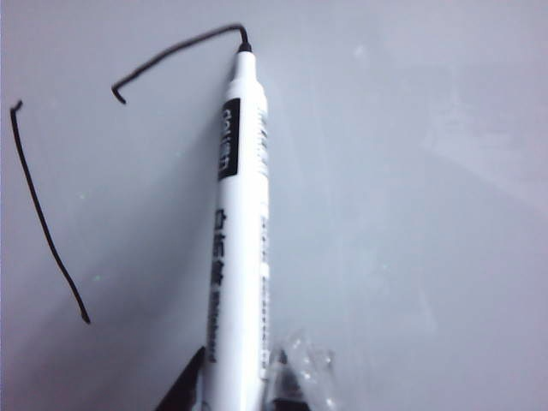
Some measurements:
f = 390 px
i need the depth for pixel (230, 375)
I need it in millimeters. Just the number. 81
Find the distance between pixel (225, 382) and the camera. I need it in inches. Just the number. 3.2
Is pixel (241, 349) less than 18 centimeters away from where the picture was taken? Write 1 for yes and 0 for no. 1
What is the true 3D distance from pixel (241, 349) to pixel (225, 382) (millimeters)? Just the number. 7
